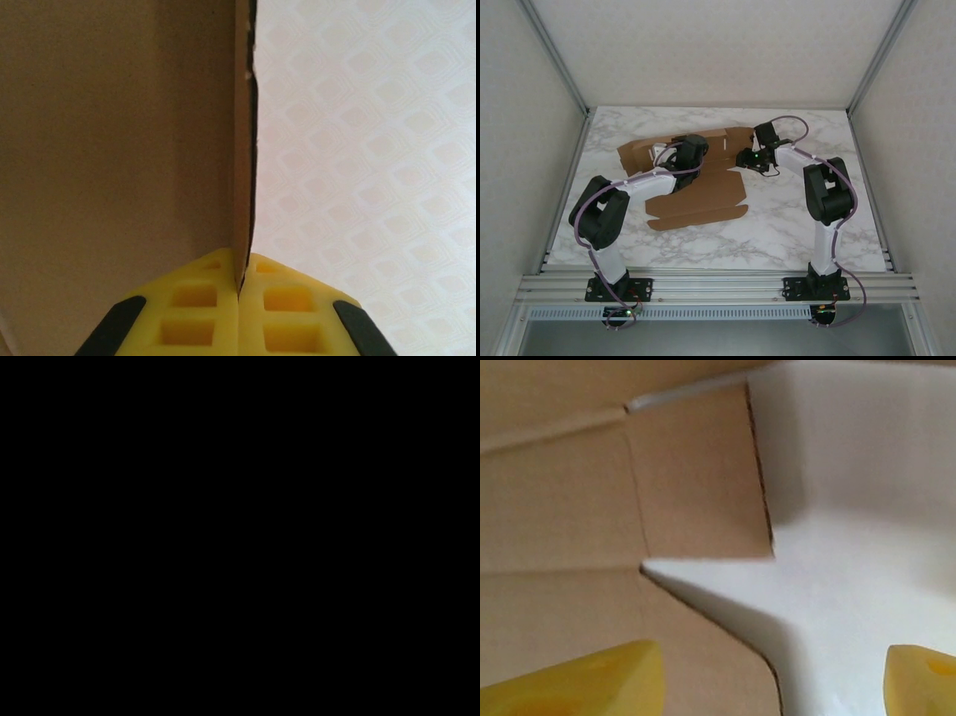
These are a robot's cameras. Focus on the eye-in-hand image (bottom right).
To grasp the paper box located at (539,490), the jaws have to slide left.
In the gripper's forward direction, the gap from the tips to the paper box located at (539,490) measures 8.2 cm.
